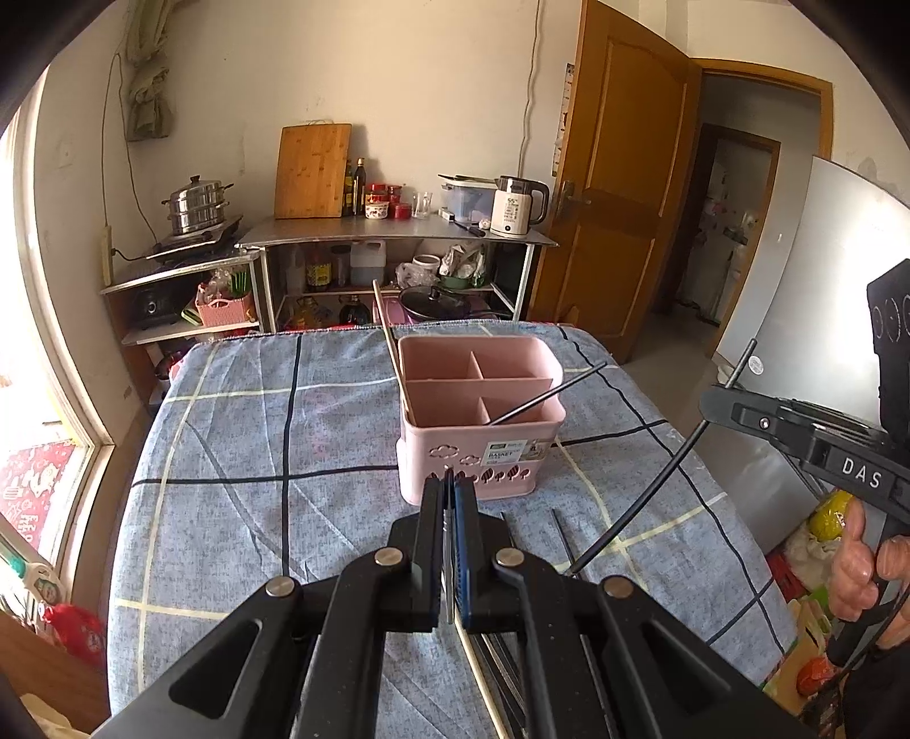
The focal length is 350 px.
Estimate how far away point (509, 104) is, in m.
1.197
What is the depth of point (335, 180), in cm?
121.4
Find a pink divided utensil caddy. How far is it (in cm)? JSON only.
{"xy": [462, 383], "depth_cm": 31.5}
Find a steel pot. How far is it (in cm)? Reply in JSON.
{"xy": [197, 206], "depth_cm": 88.6}
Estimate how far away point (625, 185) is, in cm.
123.3
